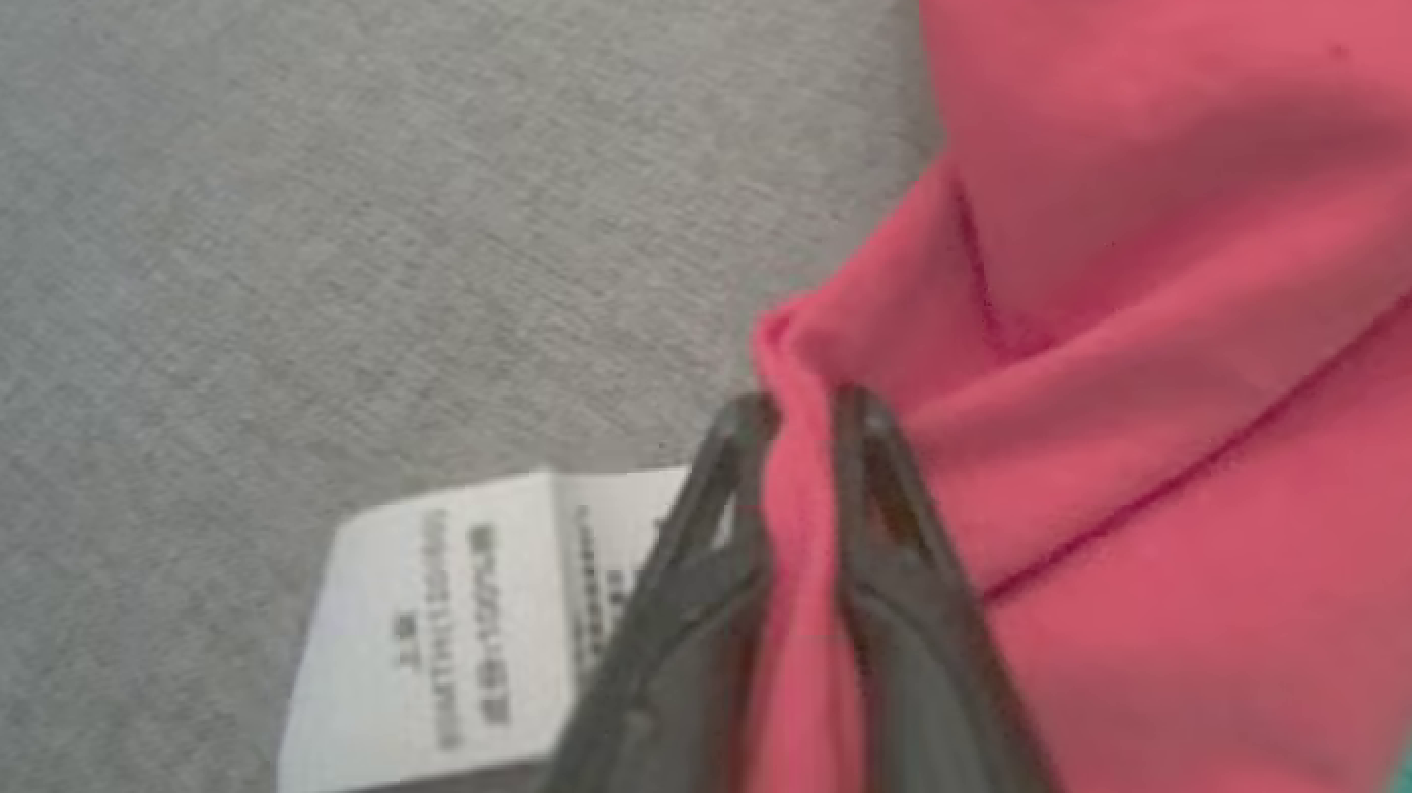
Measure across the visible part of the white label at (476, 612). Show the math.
Actual size ~ 2.6 cm
Edges: (456, 489), (502, 763)
Size in pixels = sqrt((502 - 456)**2 + (763 - 489)**2) = 278 px
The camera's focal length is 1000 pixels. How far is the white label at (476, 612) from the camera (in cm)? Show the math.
Distance = focal length * actual size / size in pixels = 1000 * 2.6 / 278 = 9.4 cm
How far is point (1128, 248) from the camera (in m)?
0.090
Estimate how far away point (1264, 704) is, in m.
0.076
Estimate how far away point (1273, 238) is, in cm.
8.5
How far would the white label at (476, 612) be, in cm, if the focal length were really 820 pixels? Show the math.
Distance = focal length * actual size / size in pixels = 820 * 2.6 / 278 = 7.7 cm
